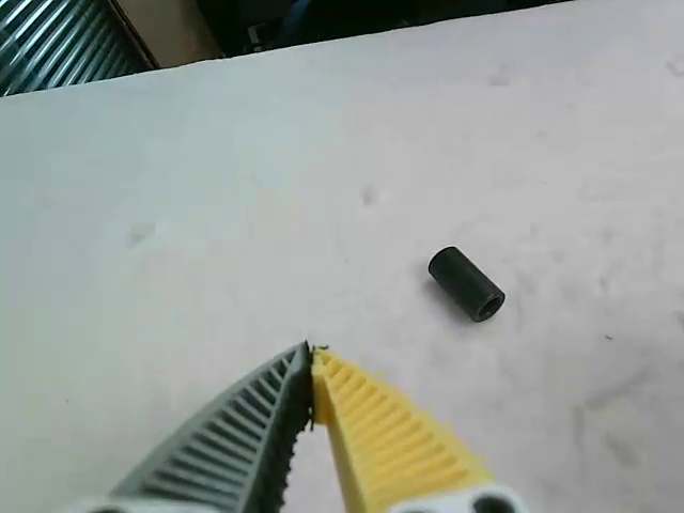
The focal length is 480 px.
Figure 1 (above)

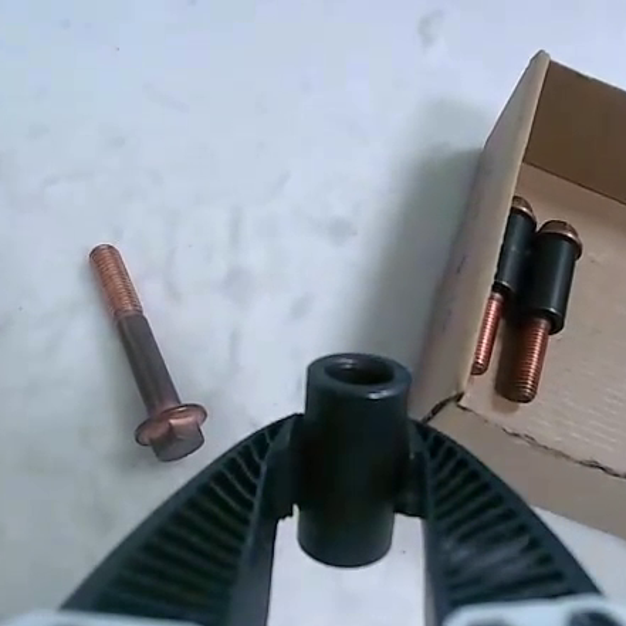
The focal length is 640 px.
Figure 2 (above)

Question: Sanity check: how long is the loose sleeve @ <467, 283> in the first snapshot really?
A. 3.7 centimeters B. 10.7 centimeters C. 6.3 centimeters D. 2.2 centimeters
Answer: A. 3.7 centimeters

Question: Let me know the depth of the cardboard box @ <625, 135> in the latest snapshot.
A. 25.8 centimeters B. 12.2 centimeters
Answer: A. 25.8 centimeters

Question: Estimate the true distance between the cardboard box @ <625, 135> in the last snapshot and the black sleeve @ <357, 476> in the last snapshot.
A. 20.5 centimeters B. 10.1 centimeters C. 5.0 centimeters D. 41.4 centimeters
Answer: A. 20.5 centimeters

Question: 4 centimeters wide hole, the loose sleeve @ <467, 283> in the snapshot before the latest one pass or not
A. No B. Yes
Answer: B. Yes

